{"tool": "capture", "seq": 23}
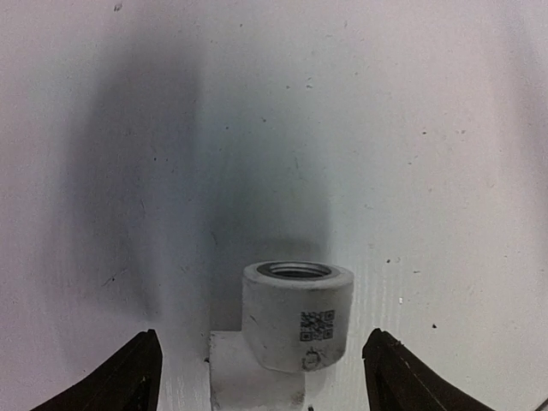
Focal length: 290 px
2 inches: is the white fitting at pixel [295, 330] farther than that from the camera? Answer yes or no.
yes
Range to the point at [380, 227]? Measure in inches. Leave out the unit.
5.1
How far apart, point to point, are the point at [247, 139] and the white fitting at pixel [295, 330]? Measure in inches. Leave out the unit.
2.9
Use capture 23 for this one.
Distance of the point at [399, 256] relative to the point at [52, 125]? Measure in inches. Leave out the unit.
6.7
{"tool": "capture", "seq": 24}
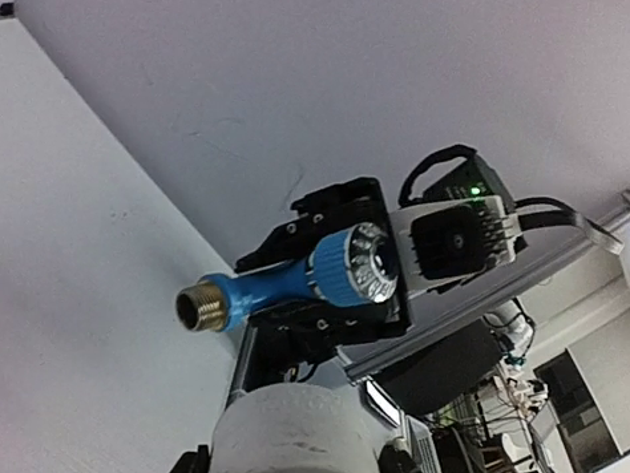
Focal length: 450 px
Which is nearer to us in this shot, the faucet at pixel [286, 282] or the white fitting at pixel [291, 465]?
white fitting
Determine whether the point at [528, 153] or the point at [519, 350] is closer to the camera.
point at [528, 153]
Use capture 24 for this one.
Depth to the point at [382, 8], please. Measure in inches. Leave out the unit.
25.9
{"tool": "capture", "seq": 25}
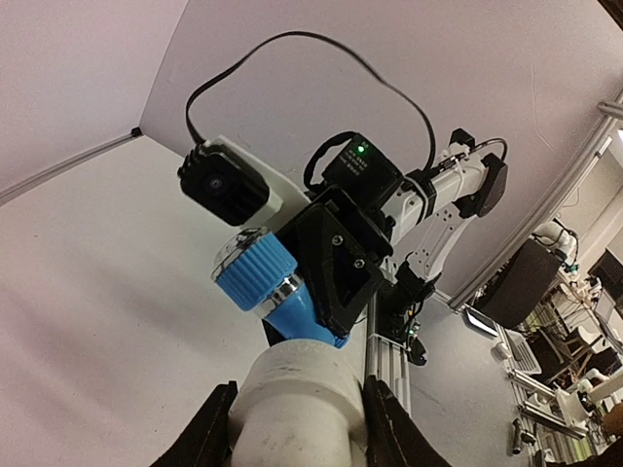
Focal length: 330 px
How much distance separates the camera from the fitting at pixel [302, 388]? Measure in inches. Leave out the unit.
3.0
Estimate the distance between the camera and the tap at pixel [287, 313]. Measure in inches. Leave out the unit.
6.0
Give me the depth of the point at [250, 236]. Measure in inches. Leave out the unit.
6.8
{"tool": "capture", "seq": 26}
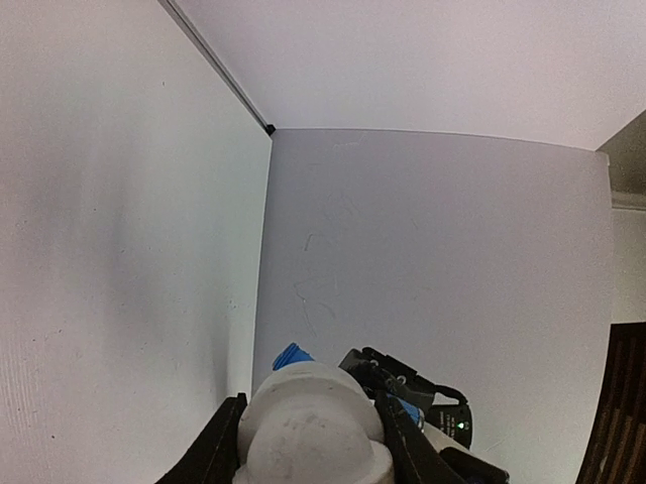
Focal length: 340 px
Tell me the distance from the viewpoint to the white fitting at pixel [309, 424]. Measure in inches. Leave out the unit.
2.6
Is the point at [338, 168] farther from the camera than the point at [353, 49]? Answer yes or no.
yes
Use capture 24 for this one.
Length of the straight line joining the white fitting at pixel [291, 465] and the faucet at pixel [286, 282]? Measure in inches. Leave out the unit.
5.8
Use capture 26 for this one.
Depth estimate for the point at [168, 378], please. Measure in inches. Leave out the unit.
17.7
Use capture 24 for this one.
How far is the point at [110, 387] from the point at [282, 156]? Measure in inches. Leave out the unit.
18.9
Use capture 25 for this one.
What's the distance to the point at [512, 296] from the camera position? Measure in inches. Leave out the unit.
56.5
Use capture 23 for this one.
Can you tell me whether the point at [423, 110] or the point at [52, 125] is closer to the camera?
point at [52, 125]
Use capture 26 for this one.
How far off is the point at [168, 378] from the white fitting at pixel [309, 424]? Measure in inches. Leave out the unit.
18.6
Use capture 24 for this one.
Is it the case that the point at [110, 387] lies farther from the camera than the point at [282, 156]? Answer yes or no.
no
